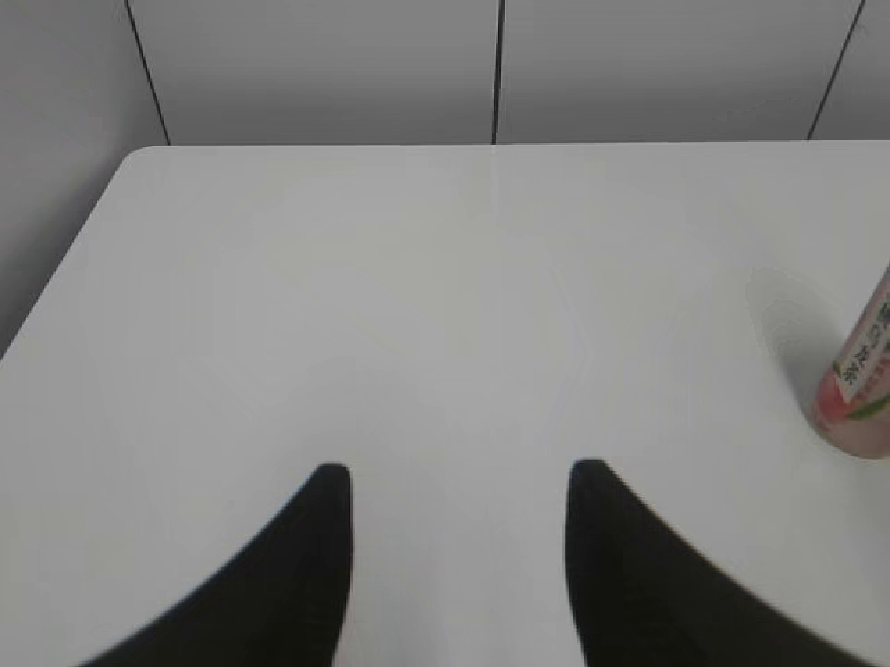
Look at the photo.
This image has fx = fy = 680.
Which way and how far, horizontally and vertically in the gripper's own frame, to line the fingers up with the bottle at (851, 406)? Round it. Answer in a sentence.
The alignment correction needed for the bottle at (851, 406) in the gripper's frame is 10 inches right and 5 inches down.
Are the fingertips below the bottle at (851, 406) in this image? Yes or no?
Yes.
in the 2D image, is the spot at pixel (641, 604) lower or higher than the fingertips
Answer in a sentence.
The spot at pixel (641, 604) is lower in the 2D image.
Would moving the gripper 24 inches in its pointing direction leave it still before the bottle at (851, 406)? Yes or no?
No
